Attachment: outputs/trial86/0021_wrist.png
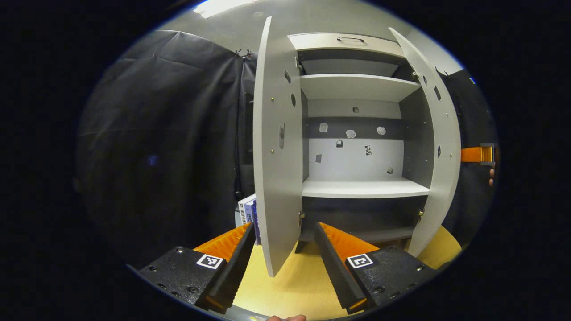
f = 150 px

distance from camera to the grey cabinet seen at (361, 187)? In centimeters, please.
45.6

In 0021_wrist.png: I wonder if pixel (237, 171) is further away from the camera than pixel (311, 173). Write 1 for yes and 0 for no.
1

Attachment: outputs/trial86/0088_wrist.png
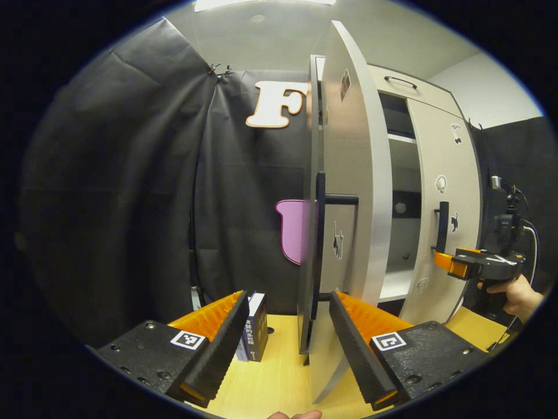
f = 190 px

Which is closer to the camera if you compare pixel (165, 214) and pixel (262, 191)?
pixel (165, 214)

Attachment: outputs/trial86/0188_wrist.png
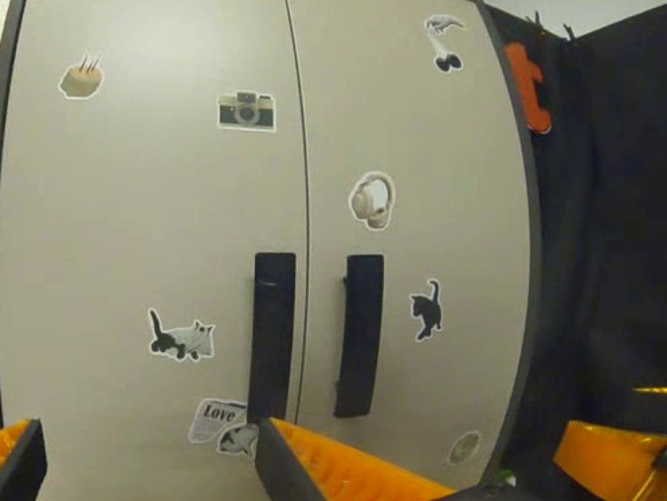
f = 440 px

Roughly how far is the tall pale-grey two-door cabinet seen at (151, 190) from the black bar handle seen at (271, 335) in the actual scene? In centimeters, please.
14.8

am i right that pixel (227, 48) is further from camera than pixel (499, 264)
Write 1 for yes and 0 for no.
0

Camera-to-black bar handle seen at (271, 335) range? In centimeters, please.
28.5

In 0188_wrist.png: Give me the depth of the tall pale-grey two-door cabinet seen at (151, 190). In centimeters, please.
29.1

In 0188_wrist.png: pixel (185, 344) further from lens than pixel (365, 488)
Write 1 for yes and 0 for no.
1

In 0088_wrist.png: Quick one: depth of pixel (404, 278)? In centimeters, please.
45.1

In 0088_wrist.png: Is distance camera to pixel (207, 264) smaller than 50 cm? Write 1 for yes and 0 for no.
0

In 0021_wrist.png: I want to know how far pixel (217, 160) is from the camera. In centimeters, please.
73.1

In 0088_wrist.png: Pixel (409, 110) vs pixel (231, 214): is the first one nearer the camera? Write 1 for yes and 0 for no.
1

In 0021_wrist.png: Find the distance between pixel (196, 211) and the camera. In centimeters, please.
60.1

